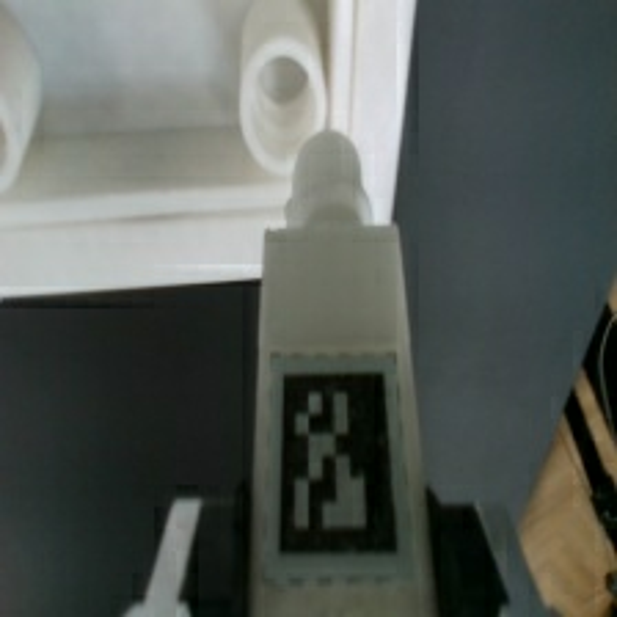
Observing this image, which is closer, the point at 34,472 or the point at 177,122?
the point at 177,122

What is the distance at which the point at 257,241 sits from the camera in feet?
0.632

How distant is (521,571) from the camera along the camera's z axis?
7.2 centimetres

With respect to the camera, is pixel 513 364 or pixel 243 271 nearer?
pixel 243 271

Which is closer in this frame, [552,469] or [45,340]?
[45,340]

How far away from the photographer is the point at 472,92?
0.205 m

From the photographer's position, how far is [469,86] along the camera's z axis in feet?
0.667

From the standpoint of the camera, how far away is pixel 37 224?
179mm

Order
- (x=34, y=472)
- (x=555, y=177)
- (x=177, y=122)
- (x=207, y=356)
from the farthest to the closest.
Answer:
(x=34, y=472) > (x=207, y=356) > (x=555, y=177) > (x=177, y=122)

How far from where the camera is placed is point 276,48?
0.161 m

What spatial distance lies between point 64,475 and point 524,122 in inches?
11.99

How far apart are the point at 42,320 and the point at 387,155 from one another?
0.626 ft

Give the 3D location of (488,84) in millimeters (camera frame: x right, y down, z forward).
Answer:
(82, -58, 204)

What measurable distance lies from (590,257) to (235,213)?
0.679ft

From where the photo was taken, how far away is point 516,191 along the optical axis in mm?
231

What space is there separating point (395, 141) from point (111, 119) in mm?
124

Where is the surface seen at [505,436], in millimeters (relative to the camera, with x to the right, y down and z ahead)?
(142, 55, 322)

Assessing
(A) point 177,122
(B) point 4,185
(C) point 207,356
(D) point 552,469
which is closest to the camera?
(B) point 4,185

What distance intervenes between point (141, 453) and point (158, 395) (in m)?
0.037

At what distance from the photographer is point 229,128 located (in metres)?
0.198

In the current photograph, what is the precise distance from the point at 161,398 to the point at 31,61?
5.18 inches

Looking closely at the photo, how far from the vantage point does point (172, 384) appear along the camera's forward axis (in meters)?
0.267

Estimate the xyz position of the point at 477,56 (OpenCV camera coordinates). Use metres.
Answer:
(0.075, -0.063, 0.198)
